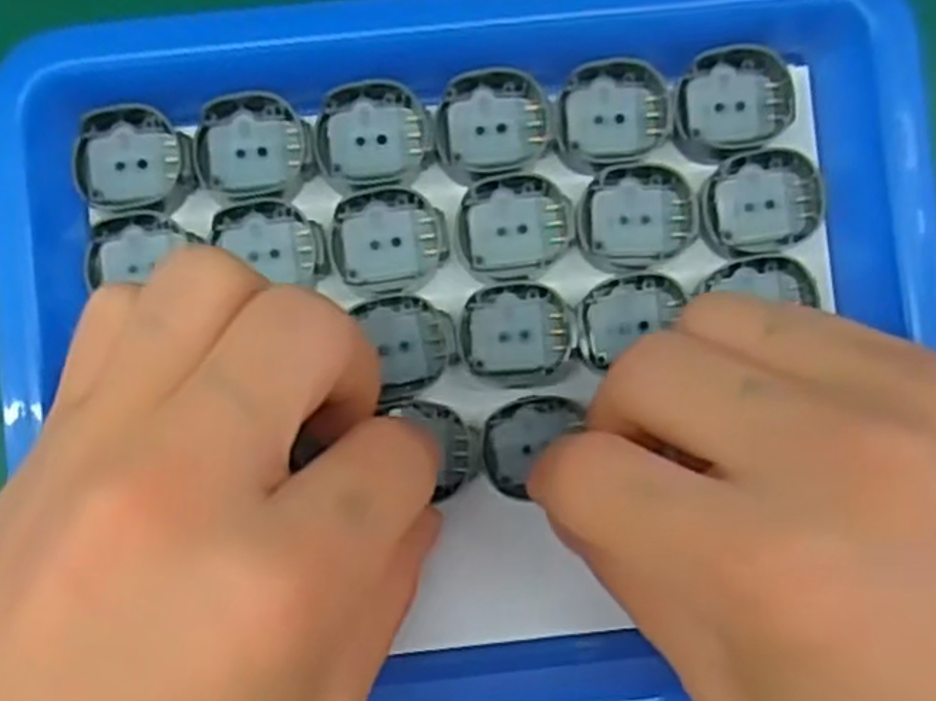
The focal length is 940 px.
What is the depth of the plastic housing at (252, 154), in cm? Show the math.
Opposite edges: (196, 147), (310, 147)
Physical size ≈ 2.8 cm
Size in pixels = 310 - 196 = 114 px
Distance = focal length * physical size / size in pixels = 940 * 2.8 / 114 = 23.1 cm
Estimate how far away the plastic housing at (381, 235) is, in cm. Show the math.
Opposite edges: (329, 244), (448, 244)
Physical size ≈ 2.9 cm
Size in pixels = 448 - 329 = 119 px
Distance = focal length * physical size / size in pixels = 940 * 2.9 / 119 = 22.9 cm
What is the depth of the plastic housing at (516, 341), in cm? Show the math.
Opposite edges: (459, 335), (573, 334)
Physical size ≈ 2.8 cm
Size in pixels = sqrt((573 - 459)^2 + (335 - 334)^2) = 114 px
Distance = focal length * physical size / size in pixels = 940 * 2.8 / 114 = 23.1 cm
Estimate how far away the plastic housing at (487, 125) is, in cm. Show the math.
Opposite edges: (437, 123), (549, 123)
Physical size ≈ 2.8 cm
Size in pixels = 549 - 437 = 112 px
Distance = focal length * physical size / size in pixels = 940 * 2.8 / 112 = 23.5 cm
